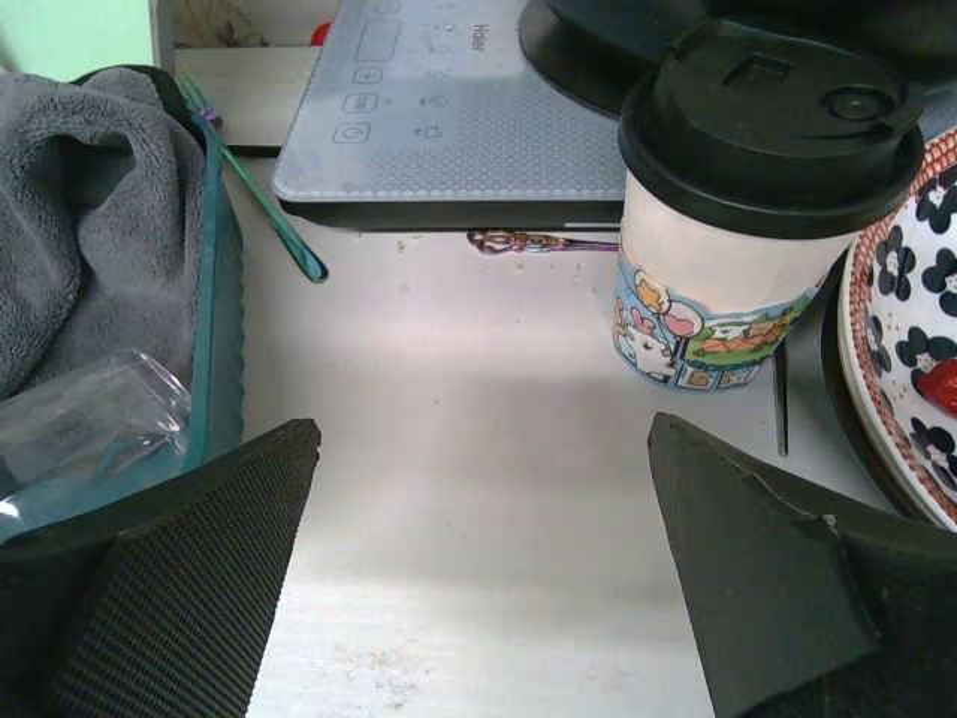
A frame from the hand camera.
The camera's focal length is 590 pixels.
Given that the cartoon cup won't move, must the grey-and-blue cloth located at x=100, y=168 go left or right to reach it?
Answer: right
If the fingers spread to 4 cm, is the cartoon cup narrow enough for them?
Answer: nope
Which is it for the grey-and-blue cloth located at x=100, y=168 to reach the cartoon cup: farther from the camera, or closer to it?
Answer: closer
